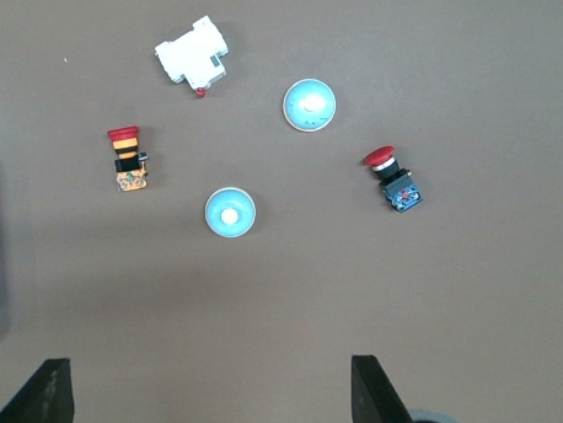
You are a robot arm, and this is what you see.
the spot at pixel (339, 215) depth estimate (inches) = 24.4
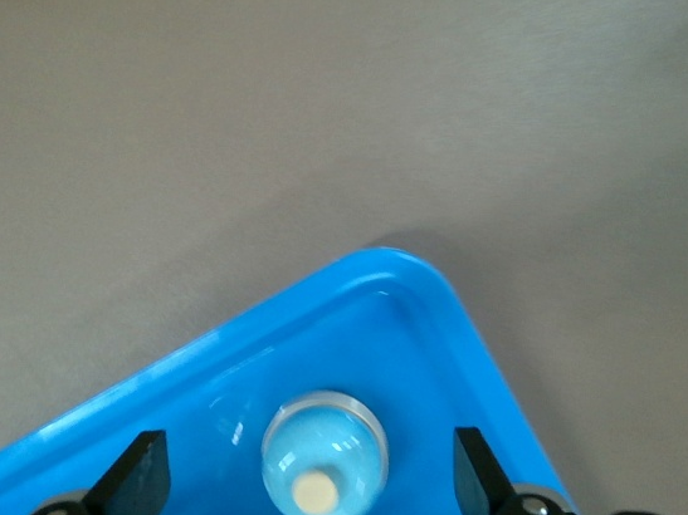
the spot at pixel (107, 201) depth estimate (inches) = 10.3
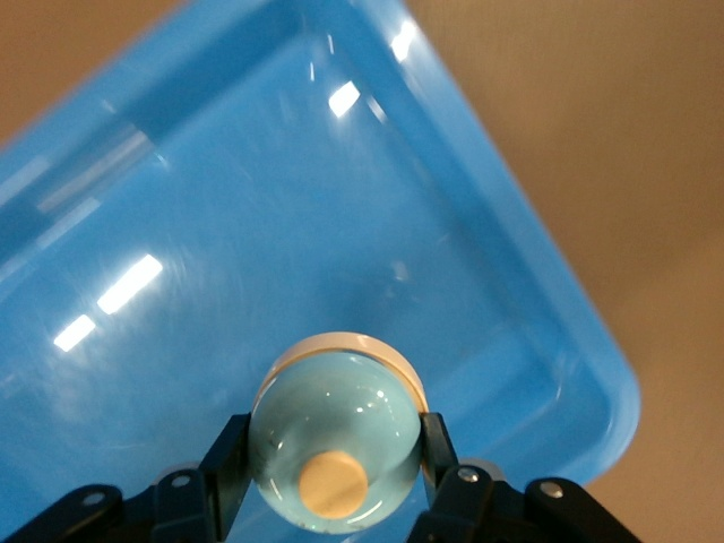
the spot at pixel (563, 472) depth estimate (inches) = 8.2
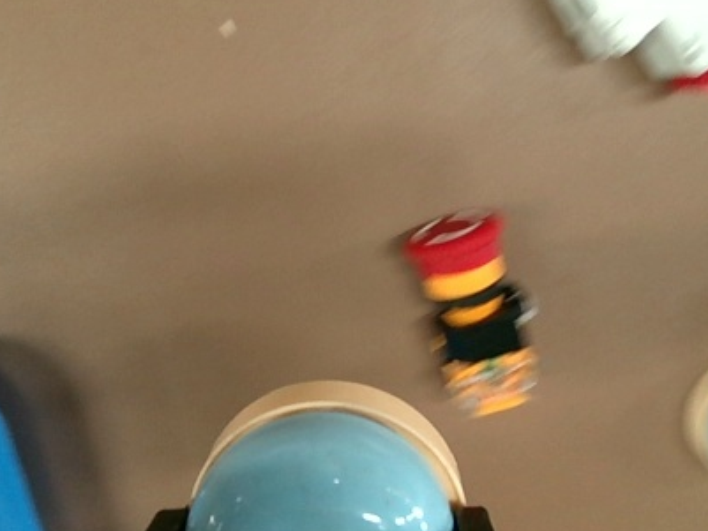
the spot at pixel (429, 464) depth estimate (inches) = 5.5
